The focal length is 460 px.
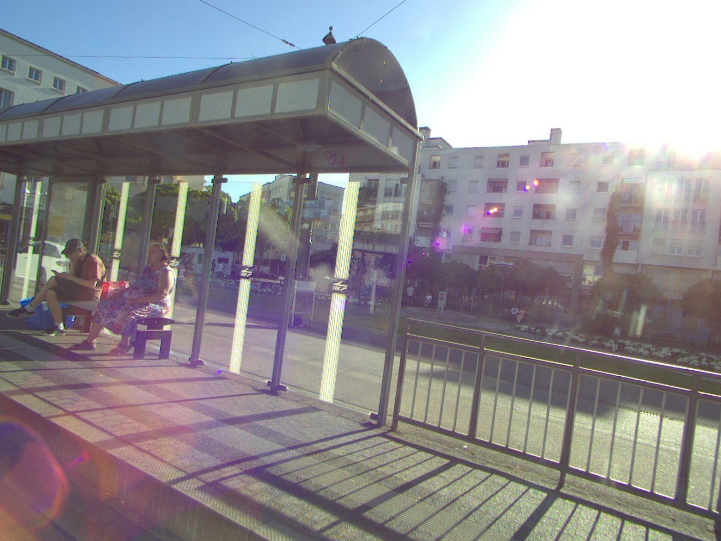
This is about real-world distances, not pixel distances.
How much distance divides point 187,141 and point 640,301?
3120 centimetres

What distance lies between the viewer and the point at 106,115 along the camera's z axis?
14.5ft

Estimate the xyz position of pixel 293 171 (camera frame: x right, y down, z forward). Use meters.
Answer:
(-0.70, -0.99, 4.84)

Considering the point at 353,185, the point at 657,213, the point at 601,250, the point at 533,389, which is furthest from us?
the point at 601,250

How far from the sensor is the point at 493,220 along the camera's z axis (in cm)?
5296

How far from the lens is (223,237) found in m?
46.4

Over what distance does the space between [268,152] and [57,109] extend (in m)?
2.17

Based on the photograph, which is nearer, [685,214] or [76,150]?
[76,150]

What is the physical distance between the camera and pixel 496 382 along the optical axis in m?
8.33

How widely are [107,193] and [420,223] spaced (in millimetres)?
51949

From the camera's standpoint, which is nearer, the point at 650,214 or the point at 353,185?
the point at 353,185

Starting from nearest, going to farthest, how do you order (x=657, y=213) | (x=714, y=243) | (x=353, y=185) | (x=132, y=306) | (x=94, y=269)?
1. (x=353, y=185)
2. (x=132, y=306)
3. (x=94, y=269)
4. (x=714, y=243)
5. (x=657, y=213)

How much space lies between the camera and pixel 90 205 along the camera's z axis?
683cm

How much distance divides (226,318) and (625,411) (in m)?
10.1

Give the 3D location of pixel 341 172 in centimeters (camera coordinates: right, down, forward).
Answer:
(-18, -92, 451)

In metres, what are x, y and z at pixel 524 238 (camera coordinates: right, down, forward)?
(18.47, -3.42, 50.84)

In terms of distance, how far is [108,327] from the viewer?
5219 mm

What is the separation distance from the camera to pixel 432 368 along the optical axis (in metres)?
8.87

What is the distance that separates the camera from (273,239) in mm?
78498

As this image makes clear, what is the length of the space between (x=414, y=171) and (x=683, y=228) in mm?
53651

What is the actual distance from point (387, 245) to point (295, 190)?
29.8m

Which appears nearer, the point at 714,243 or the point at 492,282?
the point at 492,282

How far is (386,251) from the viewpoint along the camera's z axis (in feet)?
114
